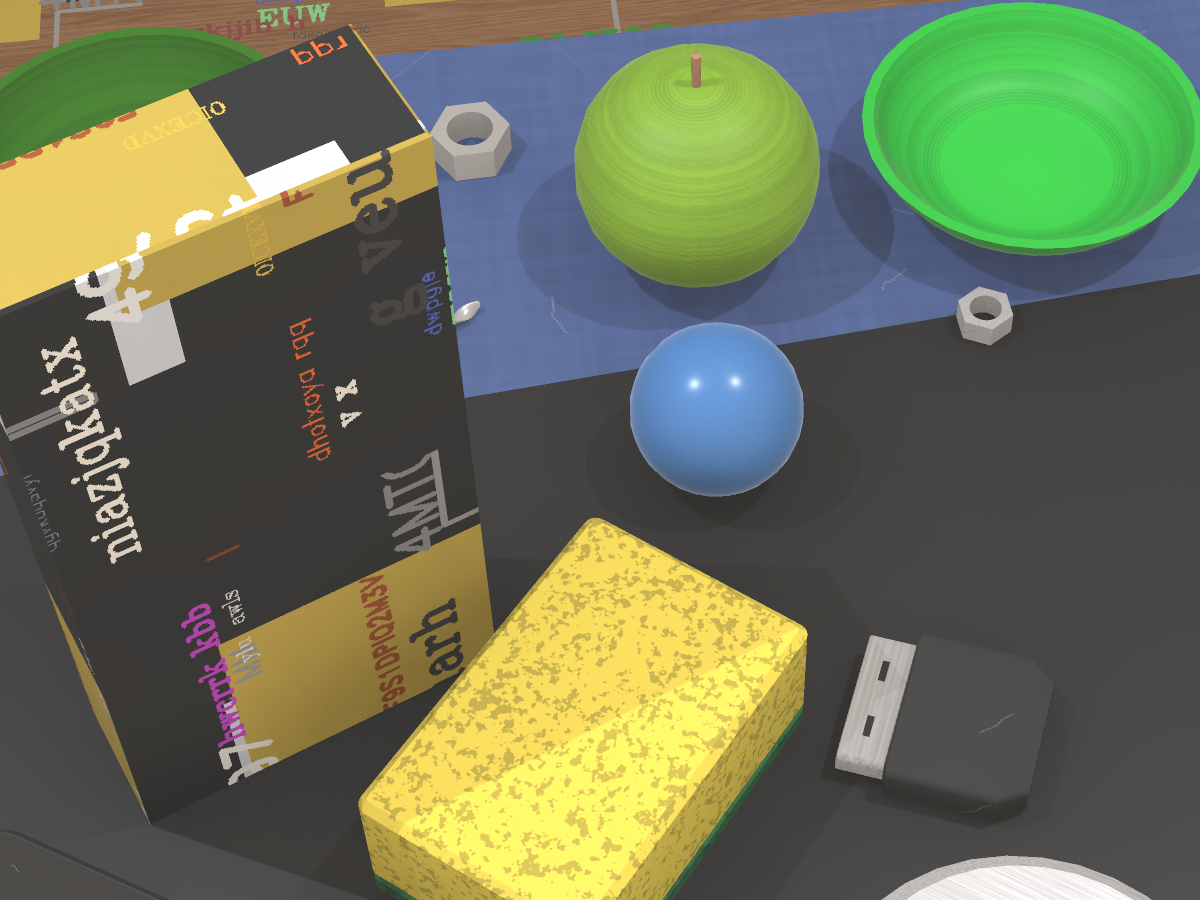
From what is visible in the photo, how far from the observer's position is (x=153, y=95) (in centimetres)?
69.7

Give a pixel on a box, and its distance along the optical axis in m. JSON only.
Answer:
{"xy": [242, 415], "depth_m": 0.494}

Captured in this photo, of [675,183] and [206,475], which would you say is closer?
[206,475]

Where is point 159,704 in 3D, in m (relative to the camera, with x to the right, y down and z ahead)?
(-0.096, 0.055, 0.550)

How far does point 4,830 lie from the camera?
575 millimetres

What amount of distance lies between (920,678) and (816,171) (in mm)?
142

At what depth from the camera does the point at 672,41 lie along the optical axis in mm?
731

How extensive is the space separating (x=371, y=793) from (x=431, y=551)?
0.182 ft

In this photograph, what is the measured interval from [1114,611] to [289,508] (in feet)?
0.68

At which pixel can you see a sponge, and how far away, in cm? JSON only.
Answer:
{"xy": [591, 736], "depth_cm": 54.9}

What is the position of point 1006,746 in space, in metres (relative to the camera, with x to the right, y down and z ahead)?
(0.092, 0.067, 0.575)

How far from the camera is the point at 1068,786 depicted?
581 mm

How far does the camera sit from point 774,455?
0.61 meters

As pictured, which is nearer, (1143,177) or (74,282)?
(74,282)

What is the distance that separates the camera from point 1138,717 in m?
0.59

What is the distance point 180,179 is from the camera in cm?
45.9

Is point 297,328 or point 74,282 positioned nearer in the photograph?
point 74,282

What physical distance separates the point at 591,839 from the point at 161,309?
0.15 meters

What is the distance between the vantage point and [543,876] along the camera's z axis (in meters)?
0.53
